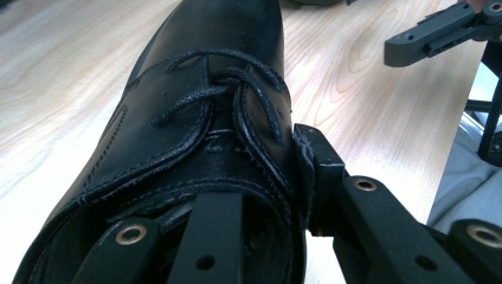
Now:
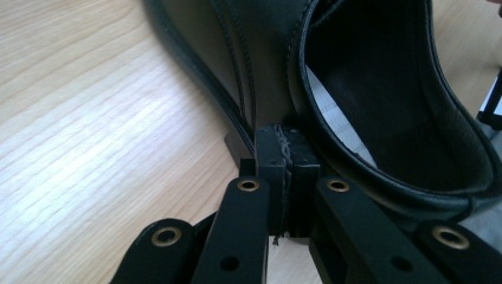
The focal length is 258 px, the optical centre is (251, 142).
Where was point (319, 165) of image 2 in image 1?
on the gripper
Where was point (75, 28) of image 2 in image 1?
out of view
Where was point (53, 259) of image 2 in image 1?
out of view
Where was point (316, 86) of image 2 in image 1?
hidden
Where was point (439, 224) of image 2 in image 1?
on the gripper
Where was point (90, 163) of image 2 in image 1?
out of view
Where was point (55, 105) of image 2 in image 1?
out of view
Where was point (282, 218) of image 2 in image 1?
on the gripper
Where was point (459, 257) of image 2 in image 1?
on the gripper
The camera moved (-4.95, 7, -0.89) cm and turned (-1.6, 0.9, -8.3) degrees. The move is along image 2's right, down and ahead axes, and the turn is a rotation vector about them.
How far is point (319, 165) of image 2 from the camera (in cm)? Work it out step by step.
Same point in image 1: it moves with the camera, so can't triangulate
Depth ≈ 8.0 cm
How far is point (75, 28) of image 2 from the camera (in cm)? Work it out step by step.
Same point in image 1: out of view, so can't triangulate
Depth ≈ 15.0 cm
